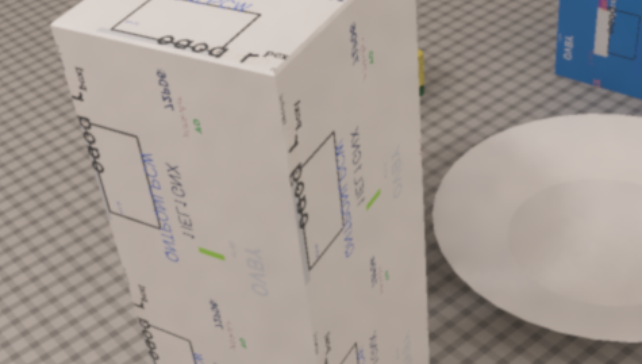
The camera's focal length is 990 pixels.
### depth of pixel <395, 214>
30.1 centimeters

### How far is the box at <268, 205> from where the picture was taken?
24.7 centimeters

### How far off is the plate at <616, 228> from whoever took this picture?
46.2 centimeters

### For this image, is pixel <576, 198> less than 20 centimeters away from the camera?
no

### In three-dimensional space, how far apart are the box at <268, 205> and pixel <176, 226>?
3.8 centimeters

